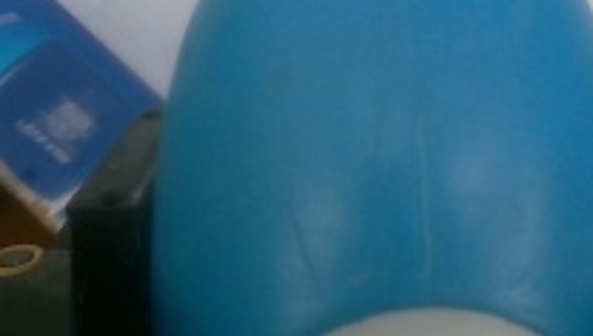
- point <232, 217> camera range: 7.0 cm
- depth at point <329, 118>: 6.9 cm
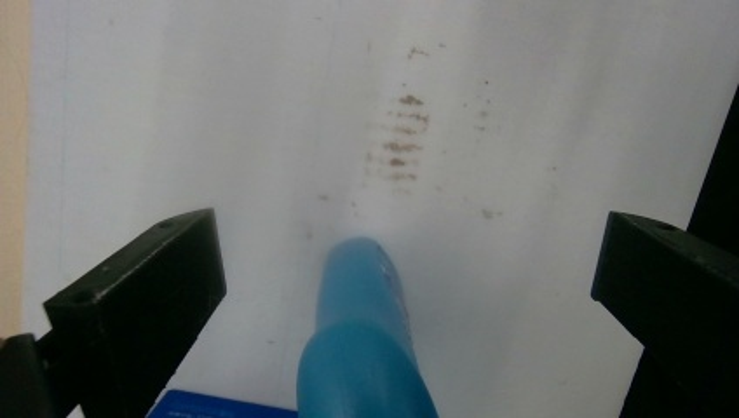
- the bottle at <366, 347> camera range: 14.1 cm
- depth at point <173, 86>: 26.4 cm
